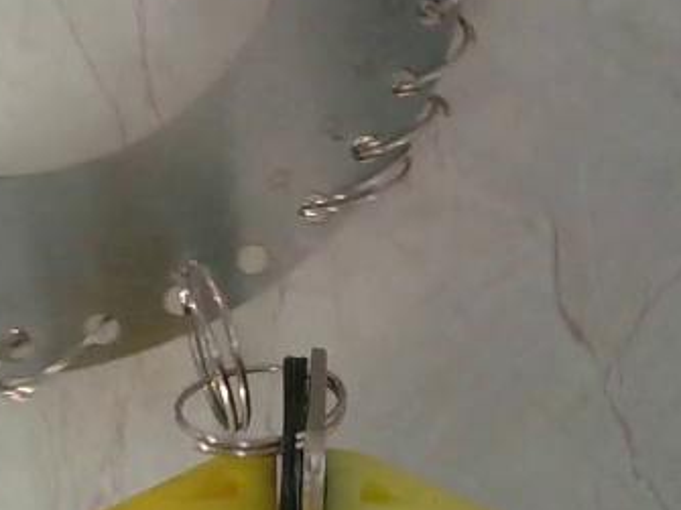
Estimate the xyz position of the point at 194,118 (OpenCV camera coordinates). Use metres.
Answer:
(-0.024, -0.022, 0.127)

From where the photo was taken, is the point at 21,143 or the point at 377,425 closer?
the point at 21,143

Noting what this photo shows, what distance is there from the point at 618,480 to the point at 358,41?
99 millimetres

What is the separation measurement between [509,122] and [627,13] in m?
0.030

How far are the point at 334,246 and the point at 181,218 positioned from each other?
0.087 feet

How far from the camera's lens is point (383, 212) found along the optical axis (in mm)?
139

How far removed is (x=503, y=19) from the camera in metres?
0.139

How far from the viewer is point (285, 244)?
0.441 ft

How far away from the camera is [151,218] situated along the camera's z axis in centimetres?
12.7

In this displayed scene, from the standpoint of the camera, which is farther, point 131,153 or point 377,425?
point 377,425

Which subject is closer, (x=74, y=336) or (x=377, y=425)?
(x=74, y=336)

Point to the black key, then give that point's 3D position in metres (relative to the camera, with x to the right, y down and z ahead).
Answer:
[295, 419], at (-0.005, 0.017, 0.084)

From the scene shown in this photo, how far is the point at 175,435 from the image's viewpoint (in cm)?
13.6

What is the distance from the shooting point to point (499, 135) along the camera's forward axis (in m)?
0.142

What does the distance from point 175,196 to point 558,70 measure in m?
0.071

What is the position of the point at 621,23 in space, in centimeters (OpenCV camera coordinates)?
(5.1, -4.2, 14.5)

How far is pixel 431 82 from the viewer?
137 millimetres

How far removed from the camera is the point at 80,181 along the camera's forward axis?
0.405ft
